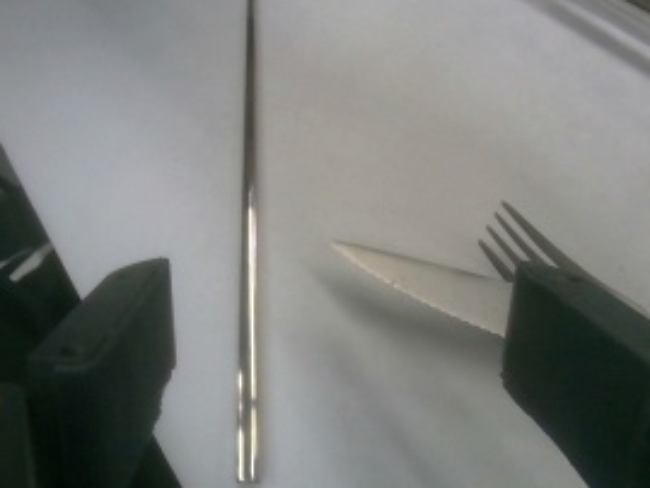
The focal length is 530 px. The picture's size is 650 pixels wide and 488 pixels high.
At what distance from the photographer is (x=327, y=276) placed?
7.25 inches

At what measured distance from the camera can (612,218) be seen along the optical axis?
18.6 centimetres

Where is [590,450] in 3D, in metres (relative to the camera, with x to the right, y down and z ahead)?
(0.039, 0.031, 0.080)

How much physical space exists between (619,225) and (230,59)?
0.559ft

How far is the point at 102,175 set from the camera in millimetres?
214

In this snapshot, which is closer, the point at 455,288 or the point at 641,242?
the point at 455,288

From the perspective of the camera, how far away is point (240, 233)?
0.195 m

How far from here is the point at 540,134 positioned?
20.4cm

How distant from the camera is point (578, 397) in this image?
0.268 ft

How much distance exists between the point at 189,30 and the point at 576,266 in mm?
196

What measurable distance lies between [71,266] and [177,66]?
0.341 feet

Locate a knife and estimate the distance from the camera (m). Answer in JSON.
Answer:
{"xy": [421, 283], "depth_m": 0.158}

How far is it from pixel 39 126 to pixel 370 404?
0.188 metres

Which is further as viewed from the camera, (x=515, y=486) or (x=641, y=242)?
(x=641, y=242)

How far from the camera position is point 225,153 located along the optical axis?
21.3 cm

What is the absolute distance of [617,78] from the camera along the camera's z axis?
21.3 cm

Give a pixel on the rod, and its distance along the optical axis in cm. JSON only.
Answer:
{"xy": [250, 208], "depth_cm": 20.0}

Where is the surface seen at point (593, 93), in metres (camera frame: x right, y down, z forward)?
(0.103, -0.058, 0.210)

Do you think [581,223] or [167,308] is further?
[581,223]
